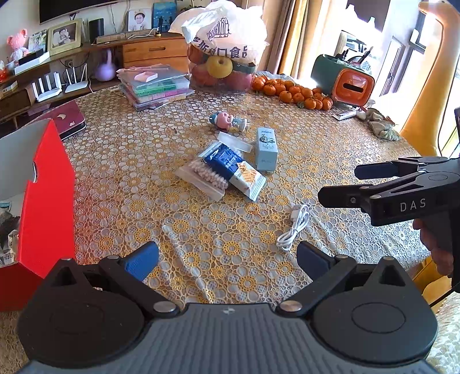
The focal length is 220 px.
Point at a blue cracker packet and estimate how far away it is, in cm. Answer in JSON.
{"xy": [222, 160], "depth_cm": 29.2}
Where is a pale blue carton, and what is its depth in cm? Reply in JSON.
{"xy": [266, 142], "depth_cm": 33.9}
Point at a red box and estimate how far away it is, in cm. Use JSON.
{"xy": [50, 203], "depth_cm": 17.3}
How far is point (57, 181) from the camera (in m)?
0.205
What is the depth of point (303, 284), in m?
0.222
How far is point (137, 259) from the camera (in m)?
0.105
